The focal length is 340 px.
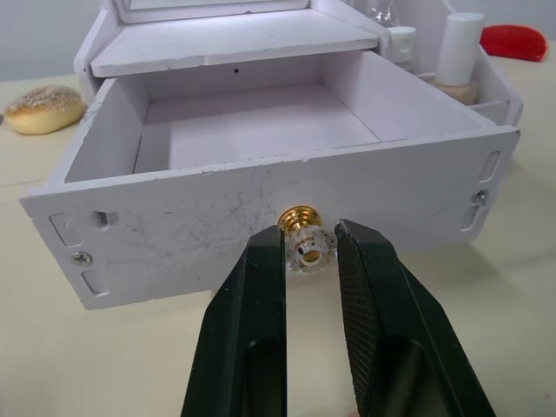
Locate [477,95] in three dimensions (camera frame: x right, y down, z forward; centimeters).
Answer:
(15.5, -8.5, 26.3)

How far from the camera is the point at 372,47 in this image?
0.631ft

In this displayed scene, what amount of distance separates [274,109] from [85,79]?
0.350ft

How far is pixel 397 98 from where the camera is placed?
16.1cm

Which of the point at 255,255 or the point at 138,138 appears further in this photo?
the point at 138,138

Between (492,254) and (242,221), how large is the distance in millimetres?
173

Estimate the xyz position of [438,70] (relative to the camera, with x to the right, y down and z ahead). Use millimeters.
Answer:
(117, -98, 247)

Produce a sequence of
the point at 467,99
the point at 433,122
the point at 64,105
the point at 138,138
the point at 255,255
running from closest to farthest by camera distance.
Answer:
the point at 255,255, the point at 433,122, the point at 138,138, the point at 467,99, the point at 64,105

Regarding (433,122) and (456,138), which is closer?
(456,138)

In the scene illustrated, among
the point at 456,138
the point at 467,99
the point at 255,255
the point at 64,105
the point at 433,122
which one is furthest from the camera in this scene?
the point at 64,105

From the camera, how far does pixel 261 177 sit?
96mm

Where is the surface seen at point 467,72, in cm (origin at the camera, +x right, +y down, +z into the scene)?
(13.6, -9.5, 24.3)

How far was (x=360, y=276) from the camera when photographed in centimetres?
7.1

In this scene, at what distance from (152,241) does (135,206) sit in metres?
0.014

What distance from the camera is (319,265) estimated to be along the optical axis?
0.104 metres

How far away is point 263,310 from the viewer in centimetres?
6.2

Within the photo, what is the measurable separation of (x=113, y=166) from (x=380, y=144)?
10.5 centimetres

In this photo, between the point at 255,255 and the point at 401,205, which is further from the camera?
the point at 401,205

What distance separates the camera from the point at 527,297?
178mm

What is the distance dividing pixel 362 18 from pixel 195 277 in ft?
0.609

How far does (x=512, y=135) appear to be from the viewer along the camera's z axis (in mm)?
105

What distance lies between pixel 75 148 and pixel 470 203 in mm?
135

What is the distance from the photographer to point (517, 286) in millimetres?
184
